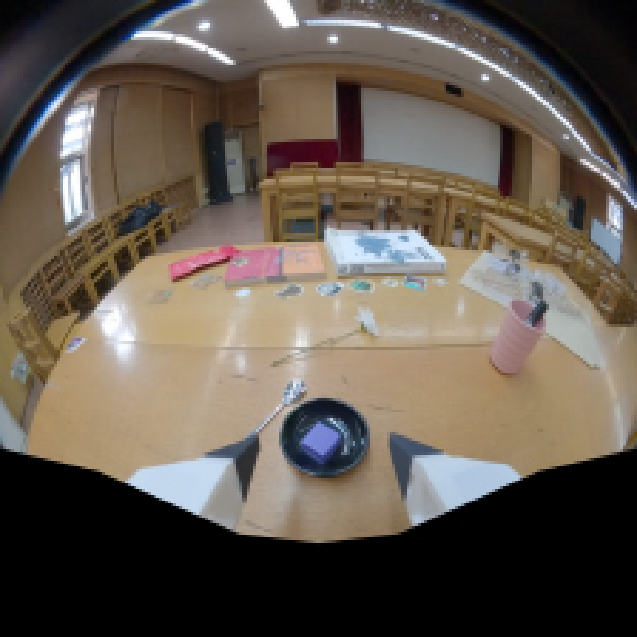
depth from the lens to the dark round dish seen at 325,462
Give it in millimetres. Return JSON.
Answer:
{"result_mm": 226}
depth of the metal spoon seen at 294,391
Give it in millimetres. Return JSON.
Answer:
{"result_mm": 313}
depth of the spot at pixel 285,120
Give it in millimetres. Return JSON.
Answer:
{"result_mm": 4110}
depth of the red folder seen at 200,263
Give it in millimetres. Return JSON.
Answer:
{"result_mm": 607}
